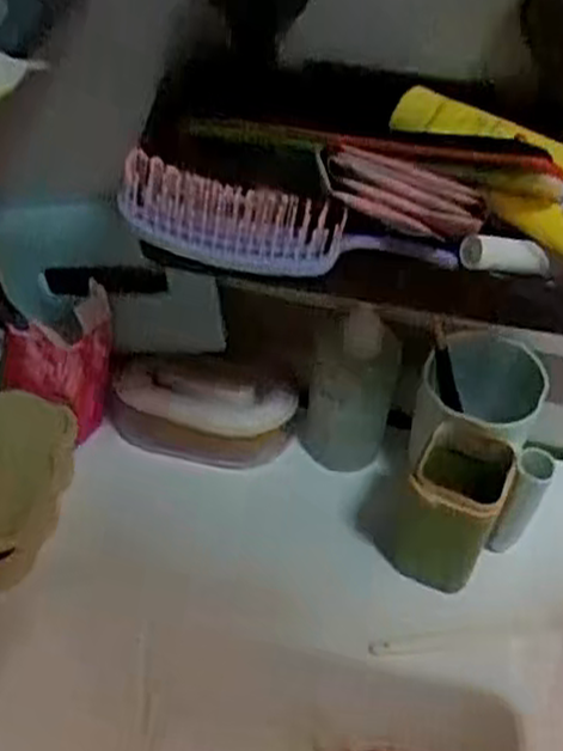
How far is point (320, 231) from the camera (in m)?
0.449
